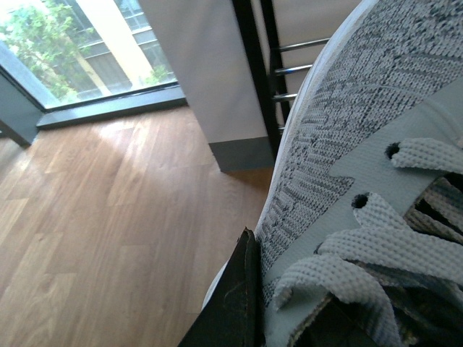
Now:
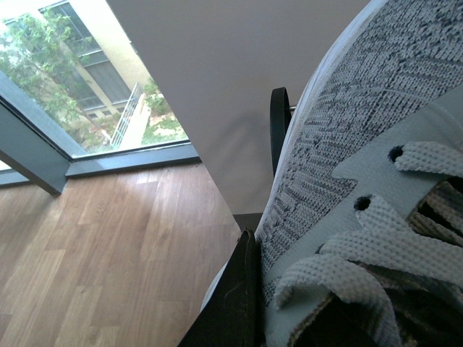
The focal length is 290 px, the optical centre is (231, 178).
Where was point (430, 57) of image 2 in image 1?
moved
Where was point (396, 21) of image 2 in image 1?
moved
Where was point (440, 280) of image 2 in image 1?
on the gripper
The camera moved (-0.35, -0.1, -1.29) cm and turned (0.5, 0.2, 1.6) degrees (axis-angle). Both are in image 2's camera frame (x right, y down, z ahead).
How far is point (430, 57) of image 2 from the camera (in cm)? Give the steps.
In image 1: it moved, so can't triangulate
Depth: about 7.3 cm
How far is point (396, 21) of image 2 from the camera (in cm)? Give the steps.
In image 1: it moved, so can't triangulate
Depth: about 8.7 cm
